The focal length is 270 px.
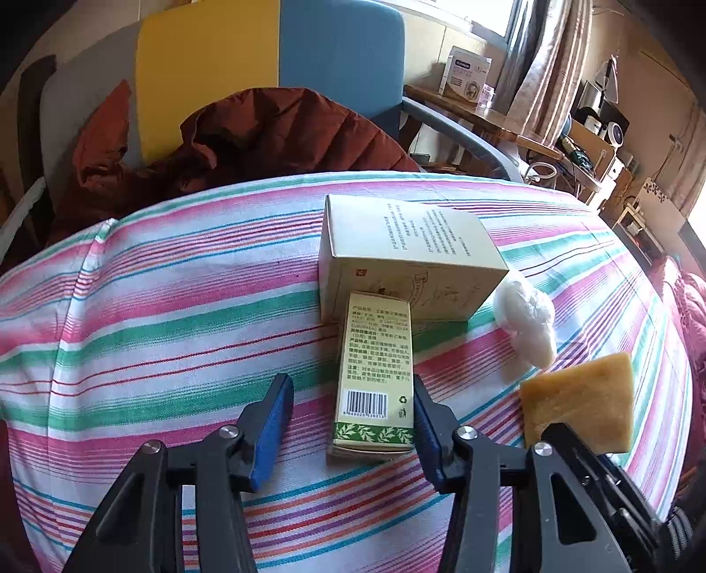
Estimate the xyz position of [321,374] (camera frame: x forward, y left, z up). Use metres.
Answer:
(0.131, 0.013, -0.033)

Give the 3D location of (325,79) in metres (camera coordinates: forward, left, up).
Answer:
(0.522, 0.058, 0.599)

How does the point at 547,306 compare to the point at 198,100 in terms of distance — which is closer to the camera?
the point at 547,306

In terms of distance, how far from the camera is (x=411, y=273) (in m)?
0.123

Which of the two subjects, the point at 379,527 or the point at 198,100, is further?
the point at 198,100

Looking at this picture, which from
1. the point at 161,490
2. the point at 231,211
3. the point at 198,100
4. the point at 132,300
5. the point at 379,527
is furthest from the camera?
the point at 198,100

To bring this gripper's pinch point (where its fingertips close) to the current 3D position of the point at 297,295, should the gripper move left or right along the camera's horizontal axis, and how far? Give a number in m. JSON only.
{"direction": "left", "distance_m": 0.029}

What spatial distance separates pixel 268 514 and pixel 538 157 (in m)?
1.249

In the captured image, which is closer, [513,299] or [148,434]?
[148,434]

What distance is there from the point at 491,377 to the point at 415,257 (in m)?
0.089

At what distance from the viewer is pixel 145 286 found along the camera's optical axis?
14.2 centimetres

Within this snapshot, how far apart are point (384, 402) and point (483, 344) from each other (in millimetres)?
94

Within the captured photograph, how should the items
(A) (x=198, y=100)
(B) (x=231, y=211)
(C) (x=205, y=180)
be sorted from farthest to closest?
1. (A) (x=198, y=100)
2. (C) (x=205, y=180)
3. (B) (x=231, y=211)

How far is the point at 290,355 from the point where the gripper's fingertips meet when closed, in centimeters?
3.1

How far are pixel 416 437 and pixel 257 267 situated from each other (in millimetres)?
133

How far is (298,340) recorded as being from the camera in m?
0.139

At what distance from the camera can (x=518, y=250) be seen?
0.226 meters

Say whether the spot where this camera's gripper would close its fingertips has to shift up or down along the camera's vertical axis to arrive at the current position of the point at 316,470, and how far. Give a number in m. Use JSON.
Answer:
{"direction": "down", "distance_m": 0.036}

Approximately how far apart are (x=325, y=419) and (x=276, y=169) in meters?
0.349

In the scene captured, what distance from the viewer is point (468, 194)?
0.270m

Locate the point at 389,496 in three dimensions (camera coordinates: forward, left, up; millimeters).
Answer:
(99, -19, -85)

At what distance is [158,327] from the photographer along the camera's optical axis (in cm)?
12.9

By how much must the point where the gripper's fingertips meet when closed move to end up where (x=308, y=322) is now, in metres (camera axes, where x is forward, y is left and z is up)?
(0.016, 0.021, 0.027)

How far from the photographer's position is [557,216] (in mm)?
308

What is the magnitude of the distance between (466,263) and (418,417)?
0.076 metres

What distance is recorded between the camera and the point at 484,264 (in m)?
0.124

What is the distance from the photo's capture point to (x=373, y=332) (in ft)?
0.376
